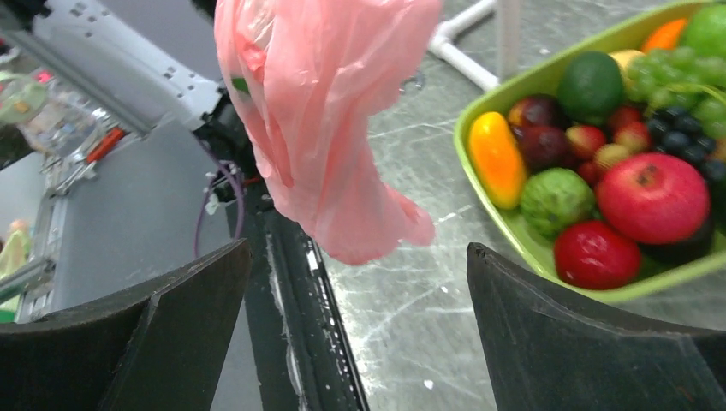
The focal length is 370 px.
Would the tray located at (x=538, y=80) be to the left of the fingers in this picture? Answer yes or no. no
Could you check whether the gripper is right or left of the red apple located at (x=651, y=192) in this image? left
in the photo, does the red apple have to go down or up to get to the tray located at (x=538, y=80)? up
